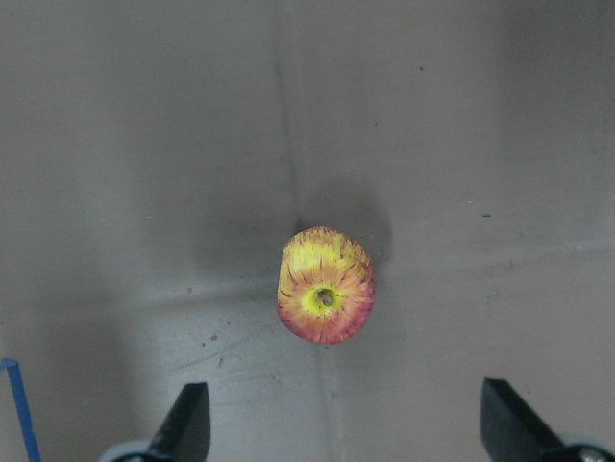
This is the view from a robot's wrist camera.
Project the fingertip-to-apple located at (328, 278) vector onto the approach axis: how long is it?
10.8cm

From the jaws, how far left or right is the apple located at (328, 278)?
left 0.2cm

